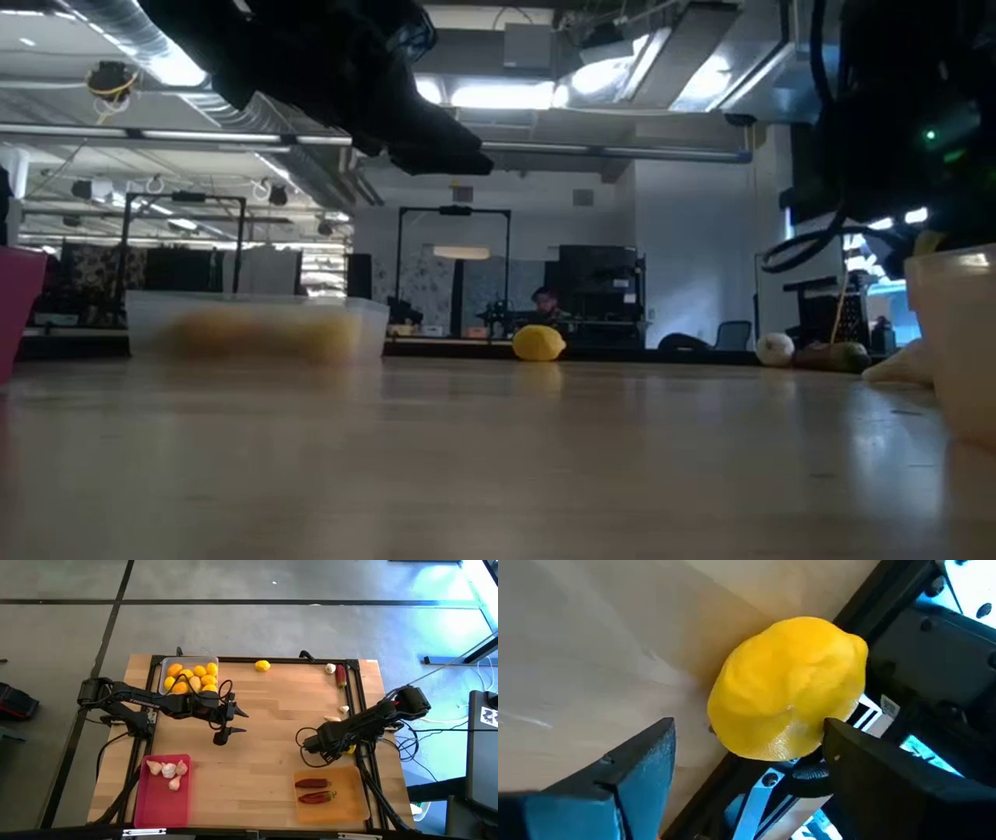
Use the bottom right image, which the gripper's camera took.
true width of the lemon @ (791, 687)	5 cm
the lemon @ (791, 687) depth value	10 cm
